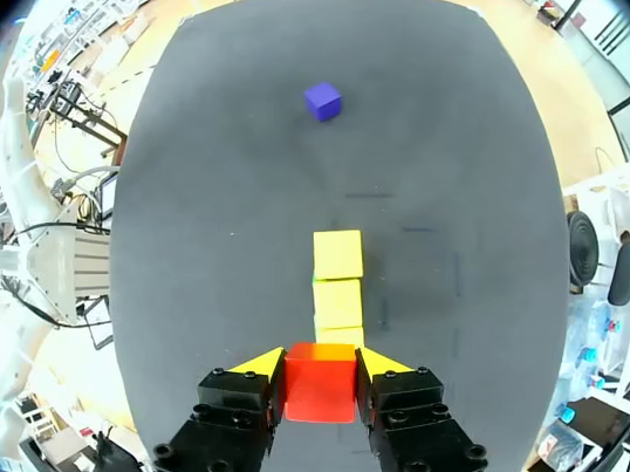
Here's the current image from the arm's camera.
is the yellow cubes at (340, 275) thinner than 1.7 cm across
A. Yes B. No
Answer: B. No
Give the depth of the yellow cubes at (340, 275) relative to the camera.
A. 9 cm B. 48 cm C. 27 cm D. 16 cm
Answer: D. 16 cm
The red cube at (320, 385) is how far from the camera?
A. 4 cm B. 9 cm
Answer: B. 9 cm
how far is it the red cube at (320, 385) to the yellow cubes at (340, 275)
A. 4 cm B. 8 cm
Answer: B. 8 cm
